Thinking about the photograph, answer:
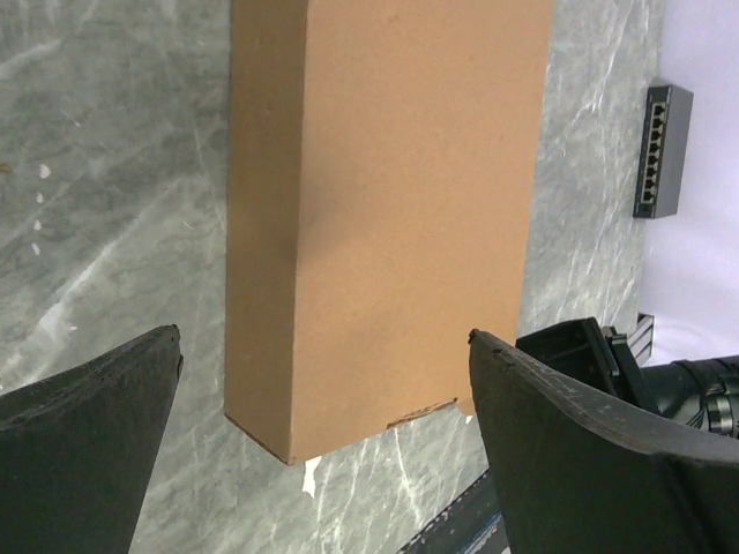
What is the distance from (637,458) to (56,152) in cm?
20.8

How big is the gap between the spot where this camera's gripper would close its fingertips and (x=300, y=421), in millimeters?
80

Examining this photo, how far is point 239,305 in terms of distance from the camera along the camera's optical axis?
0.765 feet

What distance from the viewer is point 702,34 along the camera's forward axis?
2.122 ft

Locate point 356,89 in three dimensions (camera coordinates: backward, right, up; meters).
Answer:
(-0.206, -0.006, 0.077)

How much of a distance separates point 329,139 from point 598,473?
158 millimetres

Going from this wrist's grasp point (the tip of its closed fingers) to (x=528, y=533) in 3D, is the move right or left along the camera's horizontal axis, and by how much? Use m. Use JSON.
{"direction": "right", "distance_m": 0.047}

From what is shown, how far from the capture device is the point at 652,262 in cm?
75.9

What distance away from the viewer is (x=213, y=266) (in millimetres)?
240

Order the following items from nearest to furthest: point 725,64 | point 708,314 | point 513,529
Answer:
point 513,529, point 725,64, point 708,314

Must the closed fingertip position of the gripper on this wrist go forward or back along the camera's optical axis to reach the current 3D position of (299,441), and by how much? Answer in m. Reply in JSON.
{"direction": "forward", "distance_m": 0.067}

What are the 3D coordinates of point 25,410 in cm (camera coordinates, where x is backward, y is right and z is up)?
(-8.1, -5.8, -2.3)

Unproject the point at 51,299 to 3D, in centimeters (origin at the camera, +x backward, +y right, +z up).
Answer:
(-19.1, -12.7, -0.9)

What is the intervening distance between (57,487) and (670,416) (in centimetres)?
34.8

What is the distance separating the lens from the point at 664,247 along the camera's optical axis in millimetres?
746

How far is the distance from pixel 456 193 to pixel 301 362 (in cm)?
12.2

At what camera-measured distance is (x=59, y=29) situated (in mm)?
179

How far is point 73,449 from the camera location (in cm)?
8.8

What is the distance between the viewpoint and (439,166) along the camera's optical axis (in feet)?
0.823

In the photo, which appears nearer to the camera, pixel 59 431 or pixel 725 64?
pixel 59 431

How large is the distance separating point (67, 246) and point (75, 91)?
6.0 cm

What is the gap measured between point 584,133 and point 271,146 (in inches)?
16.06

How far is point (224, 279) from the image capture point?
0.805ft

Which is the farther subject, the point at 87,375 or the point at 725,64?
the point at 725,64

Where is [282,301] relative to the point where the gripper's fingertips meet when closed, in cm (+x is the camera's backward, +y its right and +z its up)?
(-6.0, -2.3, 0.8)

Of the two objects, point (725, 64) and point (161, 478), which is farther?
point (725, 64)

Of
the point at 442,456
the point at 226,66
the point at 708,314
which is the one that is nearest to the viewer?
the point at 226,66
